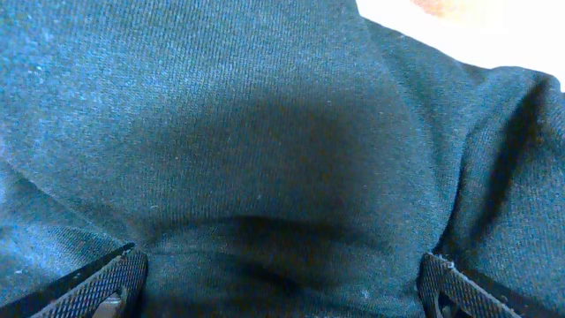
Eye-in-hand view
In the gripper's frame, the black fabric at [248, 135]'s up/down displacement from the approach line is 0.038 m up.
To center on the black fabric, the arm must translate left.
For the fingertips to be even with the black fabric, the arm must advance 0.017 m.
